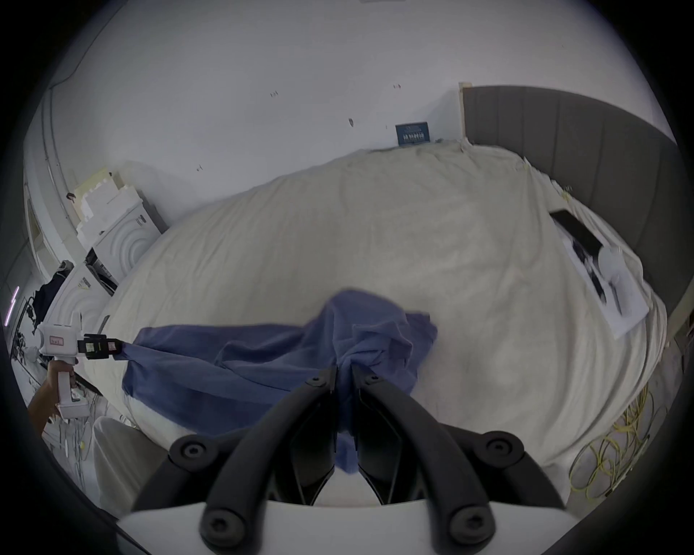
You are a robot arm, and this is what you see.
**Question:** Check: the spot at (220, 407) nearer than 100 millimetres to camera?
**Answer:** No.

**Question:** Check: the spot at (214, 305) nearer than 800 millimetres to camera?
**Answer:** Yes.

**Question:** Check: the spot at (296, 301) nearer than 500 millimetres to camera?
**Answer:** Yes.

**Question:** Check: the spot at (333, 202) nearer than 300 millimetres to camera?
**Answer:** No.

**Question:** Check: the spot at (399, 218) nearer than 200 millimetres to camera?
**Answer:** No.

**Question:** Check: the spot at (265, 218) nearer than 1000 millimetres to camera?
**Answer:** Yes.

**Question:** Quick check: how far is the spot at (296, 301) from the spot at (399, 218)?
**Answer:** 252 millimetres.

**Question:** How far back from the lens is the spot at (324, 106)?
**Answer:** 803 millimetres.

